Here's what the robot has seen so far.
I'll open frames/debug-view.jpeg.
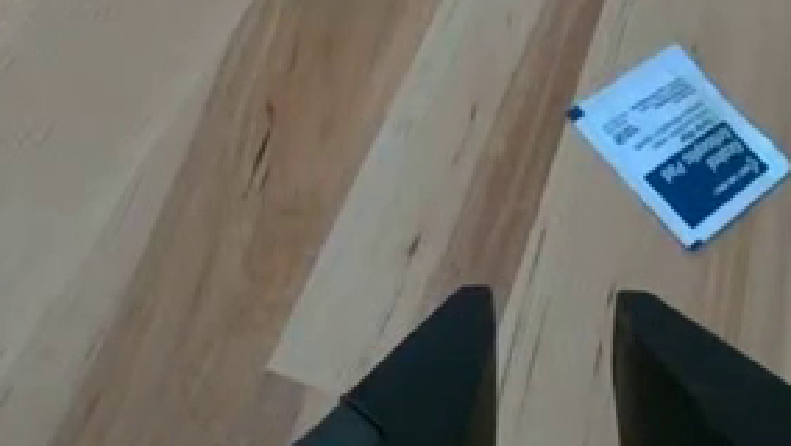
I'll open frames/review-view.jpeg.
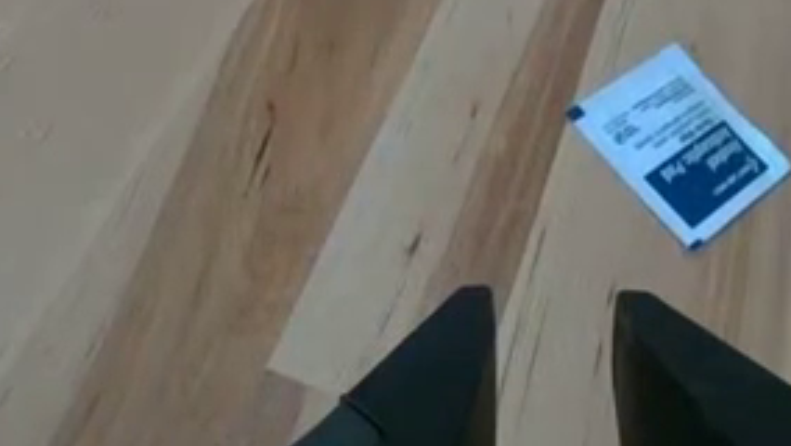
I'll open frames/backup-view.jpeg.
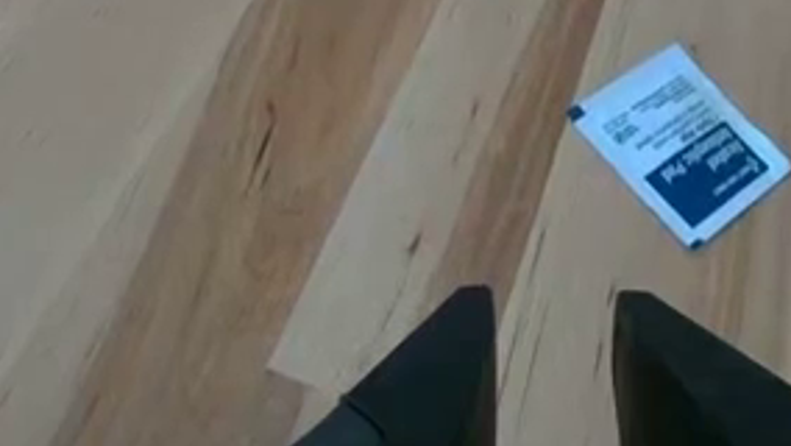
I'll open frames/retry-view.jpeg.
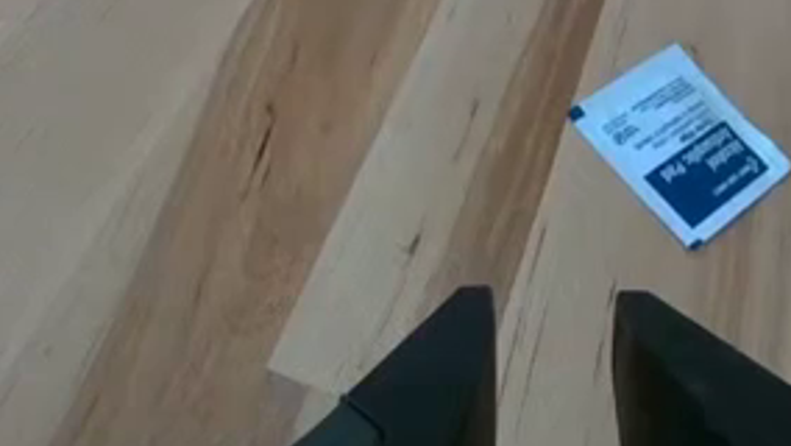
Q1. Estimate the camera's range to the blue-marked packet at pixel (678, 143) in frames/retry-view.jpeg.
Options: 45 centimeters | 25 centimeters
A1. 25 centimeters

